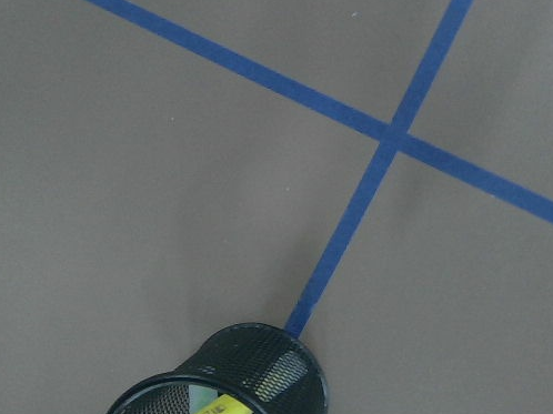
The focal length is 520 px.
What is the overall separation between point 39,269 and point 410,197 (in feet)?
0.766

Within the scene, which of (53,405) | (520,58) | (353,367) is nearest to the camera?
(520,58)

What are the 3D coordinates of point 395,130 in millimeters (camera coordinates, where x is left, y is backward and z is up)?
(-63, -275, 40)

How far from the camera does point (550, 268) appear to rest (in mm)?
259

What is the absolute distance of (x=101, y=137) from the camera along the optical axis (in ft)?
1.033

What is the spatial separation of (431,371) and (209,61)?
211mm

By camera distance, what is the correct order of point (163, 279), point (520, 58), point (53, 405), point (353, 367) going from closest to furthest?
point (520, 58), point (353, 367), point (163, 279), point (53, 405)

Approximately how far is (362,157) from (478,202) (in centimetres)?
6.4

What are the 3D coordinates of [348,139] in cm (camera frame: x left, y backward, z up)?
(-3.9, -28.1, 3.7)

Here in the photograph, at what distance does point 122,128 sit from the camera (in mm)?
312

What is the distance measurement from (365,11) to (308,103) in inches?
2.21

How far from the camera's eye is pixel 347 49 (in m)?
0.280

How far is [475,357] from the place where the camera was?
0.268 metres

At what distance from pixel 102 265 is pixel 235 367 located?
12.8 cm

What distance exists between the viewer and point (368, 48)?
27.7 cm

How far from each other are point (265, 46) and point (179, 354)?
0.187 meters

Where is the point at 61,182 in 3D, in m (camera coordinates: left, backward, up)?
(0.134, -0.322, 0.015)

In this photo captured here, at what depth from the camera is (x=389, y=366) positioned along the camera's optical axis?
27.9 cm

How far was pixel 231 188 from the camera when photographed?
297 millimetres

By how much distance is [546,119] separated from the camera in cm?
25.8

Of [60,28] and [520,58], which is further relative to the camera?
[60,28]

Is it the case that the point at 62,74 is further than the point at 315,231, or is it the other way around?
the point at 62,74
